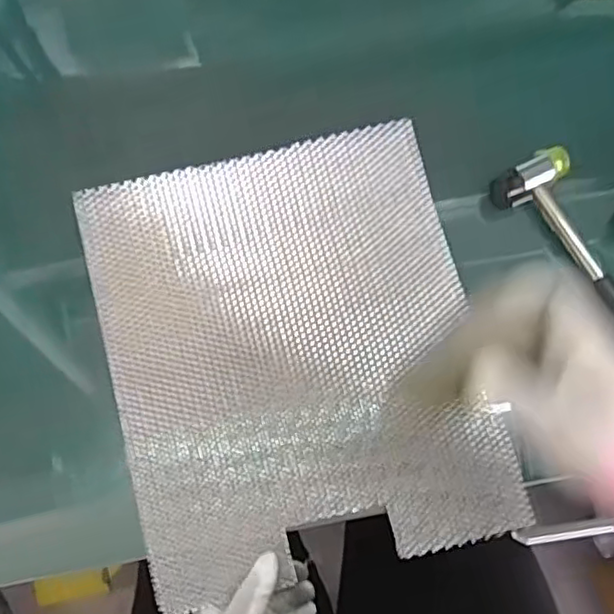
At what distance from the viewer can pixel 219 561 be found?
0.434 metres

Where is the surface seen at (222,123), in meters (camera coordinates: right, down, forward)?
(-0.100, -0.199, 0.789)

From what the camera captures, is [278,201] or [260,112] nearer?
[278,201]

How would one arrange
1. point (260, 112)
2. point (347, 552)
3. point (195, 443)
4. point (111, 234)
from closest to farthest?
point (195, 443)
point (111, 234)
point (347, 552)
point (260, 112)

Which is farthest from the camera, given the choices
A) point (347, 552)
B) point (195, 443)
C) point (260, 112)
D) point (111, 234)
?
point (260, 112)

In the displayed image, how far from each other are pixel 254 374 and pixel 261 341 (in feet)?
0.089

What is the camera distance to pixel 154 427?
0.463 m

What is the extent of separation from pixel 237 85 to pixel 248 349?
1.239 feet

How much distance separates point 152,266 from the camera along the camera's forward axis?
51.3cm

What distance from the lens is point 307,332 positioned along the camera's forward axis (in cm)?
50.7

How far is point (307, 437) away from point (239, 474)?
5.8 cm

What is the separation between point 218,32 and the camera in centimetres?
72.2

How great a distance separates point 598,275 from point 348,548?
387mm

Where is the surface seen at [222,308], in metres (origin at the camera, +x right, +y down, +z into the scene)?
(-0.067, 0.005, 0.510)

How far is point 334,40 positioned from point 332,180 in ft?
0.849

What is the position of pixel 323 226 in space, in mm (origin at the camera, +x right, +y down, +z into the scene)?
(11, -58, 535)

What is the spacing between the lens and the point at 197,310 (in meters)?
0.507

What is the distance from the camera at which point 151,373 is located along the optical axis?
1.584ft

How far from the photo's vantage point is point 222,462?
0.460m

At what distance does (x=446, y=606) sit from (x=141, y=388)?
0.418 metres

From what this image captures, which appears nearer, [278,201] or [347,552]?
[278,201]

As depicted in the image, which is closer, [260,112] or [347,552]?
[347,552]

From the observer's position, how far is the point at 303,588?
1.465 ft
